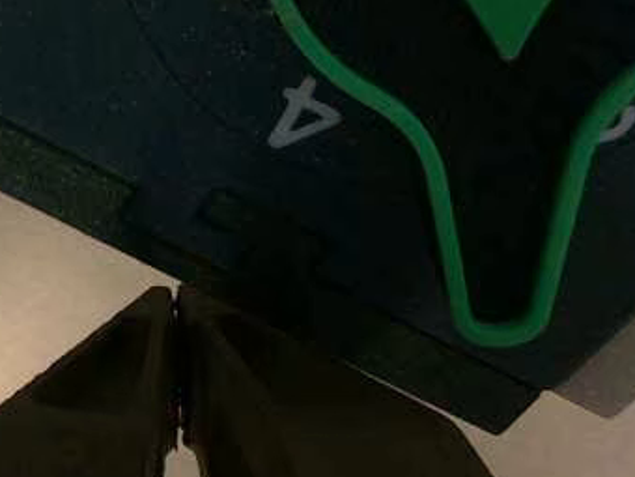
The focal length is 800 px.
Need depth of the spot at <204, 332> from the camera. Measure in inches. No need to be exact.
5 inches
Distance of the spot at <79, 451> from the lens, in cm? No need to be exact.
8 centimeters
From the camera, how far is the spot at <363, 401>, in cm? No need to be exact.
9 centimeters
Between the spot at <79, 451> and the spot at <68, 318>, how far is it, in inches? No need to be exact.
6 inches
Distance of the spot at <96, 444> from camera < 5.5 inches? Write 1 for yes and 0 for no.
1
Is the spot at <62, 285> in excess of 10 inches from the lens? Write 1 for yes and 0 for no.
0
